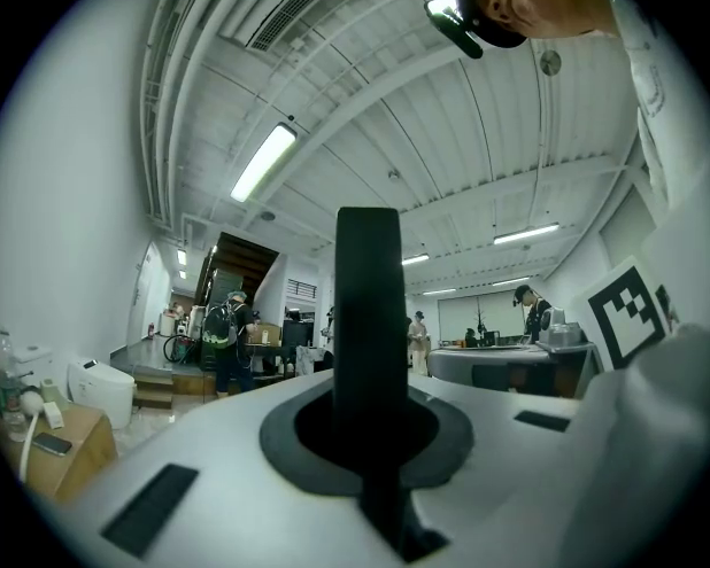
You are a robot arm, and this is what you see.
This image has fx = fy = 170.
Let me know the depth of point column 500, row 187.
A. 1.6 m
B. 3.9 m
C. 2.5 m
A. 1.6 m
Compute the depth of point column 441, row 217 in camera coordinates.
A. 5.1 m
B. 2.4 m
B. 2.4 m
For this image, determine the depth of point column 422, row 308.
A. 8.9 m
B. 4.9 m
B. 4.9 m
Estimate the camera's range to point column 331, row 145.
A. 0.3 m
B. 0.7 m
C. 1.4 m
C. 1.4 m
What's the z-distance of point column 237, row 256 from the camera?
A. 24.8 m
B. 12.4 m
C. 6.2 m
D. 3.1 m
D. 3.1 m
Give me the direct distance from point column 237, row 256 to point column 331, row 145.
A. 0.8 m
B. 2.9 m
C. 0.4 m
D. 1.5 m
B. 2.9 m
